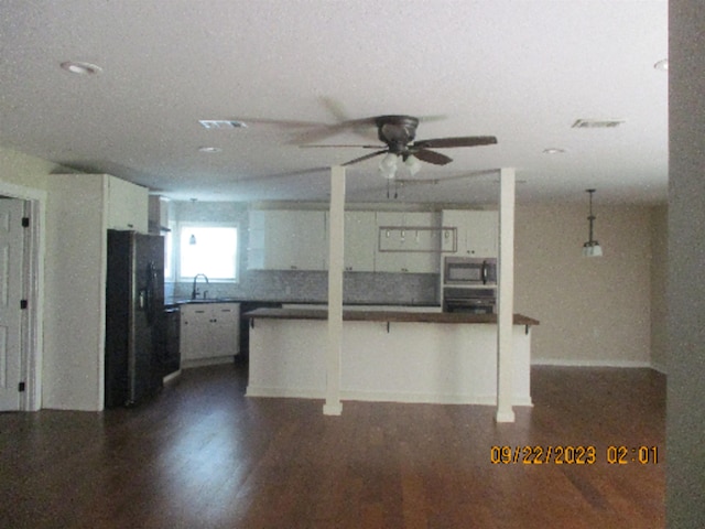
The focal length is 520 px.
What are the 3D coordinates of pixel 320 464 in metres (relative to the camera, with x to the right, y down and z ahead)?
(-0.23, 1.42, 3.69)

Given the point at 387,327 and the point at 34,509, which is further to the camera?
the point at 387,327

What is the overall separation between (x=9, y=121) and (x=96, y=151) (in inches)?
37.9

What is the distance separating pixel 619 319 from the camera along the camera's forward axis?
7691 mm

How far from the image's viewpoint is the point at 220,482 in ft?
11.0

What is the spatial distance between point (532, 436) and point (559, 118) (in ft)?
8.55

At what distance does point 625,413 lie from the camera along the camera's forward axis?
5090mm

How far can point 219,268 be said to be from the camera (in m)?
8.15

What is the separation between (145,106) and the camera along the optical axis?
317cm

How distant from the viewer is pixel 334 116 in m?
3.30

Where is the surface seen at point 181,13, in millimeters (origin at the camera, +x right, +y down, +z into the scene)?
(-661, -967, 1999)

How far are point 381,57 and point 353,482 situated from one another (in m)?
2.59

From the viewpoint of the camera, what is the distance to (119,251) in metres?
5.11

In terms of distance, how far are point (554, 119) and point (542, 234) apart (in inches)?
187

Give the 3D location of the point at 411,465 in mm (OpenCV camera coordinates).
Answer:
(421, 1435, 3697)

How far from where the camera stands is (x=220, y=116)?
3.35m

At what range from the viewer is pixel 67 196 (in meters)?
5.01

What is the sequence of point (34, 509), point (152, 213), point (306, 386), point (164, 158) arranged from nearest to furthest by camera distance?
1. point (34, 509)
2. point (164, 158)
3. point (306, 386)
4. point (152, 213)

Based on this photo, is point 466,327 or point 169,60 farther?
point 466,327

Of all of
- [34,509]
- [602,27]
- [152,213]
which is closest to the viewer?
[602,27]

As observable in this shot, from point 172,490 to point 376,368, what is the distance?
8.98ft

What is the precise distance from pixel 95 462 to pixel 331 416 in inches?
80.7
